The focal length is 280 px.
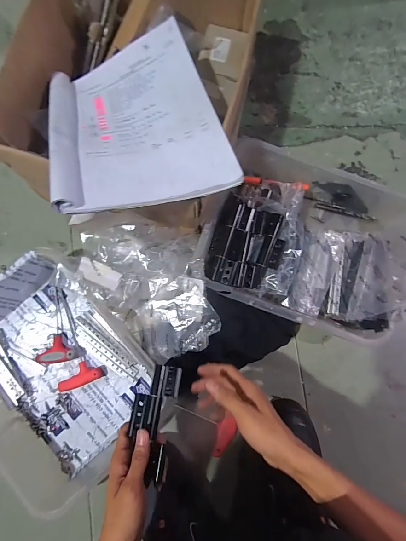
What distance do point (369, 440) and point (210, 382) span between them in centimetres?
34.3

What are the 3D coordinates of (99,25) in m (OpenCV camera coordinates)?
(-0.160, -0.381, 0.430)

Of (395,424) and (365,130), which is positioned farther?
(365,130)

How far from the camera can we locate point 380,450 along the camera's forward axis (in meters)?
0.482

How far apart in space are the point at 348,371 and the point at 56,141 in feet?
1.924

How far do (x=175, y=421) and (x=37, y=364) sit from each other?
271 mm

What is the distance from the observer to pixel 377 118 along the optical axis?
556 mm

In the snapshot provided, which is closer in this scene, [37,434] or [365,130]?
[37,434]

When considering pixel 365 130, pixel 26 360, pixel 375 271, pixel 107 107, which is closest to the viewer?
pixel 107 107

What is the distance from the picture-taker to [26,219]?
531 millimetres

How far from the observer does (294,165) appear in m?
0.485

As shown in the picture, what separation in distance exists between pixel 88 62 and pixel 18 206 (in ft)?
0.928

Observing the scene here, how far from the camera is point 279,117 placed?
55.5 cm

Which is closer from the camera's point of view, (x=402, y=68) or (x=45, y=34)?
(x=45, y=34)

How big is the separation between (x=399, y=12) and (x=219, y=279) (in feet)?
2.197

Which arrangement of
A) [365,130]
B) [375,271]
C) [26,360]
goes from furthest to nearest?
[365,130] > [26,360] > [375,271]

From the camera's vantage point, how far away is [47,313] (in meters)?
0.517

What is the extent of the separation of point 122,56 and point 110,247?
29.0cm

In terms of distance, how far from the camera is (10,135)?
376mm

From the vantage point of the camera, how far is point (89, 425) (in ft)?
1.614

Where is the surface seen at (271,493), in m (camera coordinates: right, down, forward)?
(0.103, 0.334, 0.415)

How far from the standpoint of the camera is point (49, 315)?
51.4cm

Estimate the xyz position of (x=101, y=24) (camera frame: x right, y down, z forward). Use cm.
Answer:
(-15.7, -38.2, 43.0)
